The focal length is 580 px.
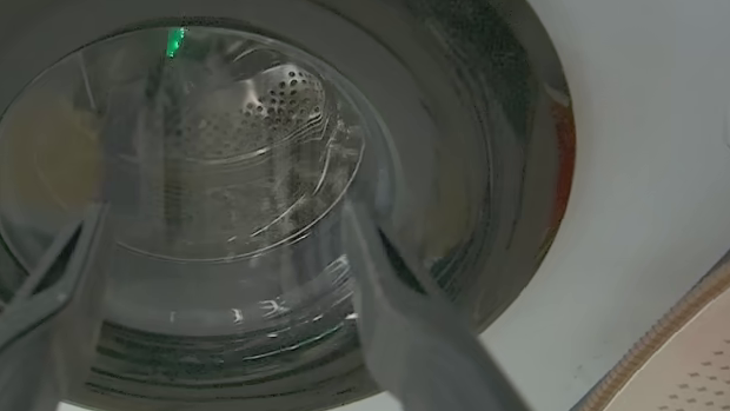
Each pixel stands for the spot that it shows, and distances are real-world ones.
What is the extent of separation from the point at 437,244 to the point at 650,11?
205 mm

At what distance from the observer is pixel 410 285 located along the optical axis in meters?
0.10

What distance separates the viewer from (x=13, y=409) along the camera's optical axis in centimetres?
6.6

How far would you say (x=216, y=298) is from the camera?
53.2 cm

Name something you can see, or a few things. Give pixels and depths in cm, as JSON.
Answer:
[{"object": "basket", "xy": [683, 404], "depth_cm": 52.0}]

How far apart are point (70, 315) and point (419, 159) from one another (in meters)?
0.34

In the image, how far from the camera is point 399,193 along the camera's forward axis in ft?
1.42

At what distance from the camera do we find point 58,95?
0.34 metres

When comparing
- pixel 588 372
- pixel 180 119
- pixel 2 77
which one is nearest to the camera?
pixel 2 77

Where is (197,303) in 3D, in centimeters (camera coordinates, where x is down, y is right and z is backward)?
(9.2, -15.5, -52.8)

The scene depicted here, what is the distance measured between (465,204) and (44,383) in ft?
1.24

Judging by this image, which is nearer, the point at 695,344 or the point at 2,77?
the point at 2,77

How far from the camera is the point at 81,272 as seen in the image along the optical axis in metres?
0.09

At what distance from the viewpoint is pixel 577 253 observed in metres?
0.55

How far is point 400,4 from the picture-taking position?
319 mm

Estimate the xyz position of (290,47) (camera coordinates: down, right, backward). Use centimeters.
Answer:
(-9.3, -4.4, -33.9)

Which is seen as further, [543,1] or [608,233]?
[608,233]

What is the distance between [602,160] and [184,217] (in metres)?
0.33
